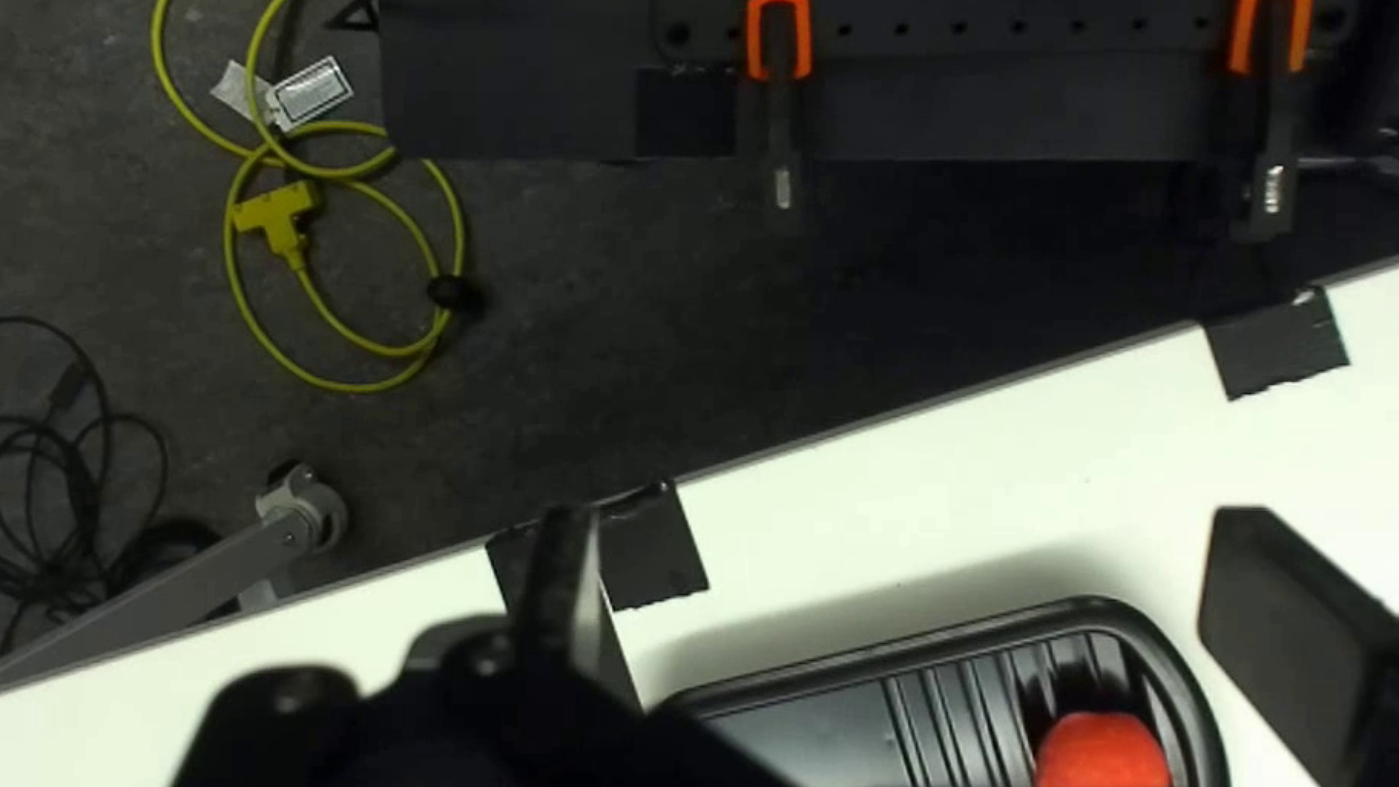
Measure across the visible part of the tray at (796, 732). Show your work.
Real span ≈ 23.0 cm
Edges: (668, 696), (1208, 703)
Apparent span = √((1208 − 668)² + (703 − 696)²) = 540 px
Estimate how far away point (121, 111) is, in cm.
146.6
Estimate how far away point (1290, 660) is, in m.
0.136
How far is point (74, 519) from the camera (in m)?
1.584
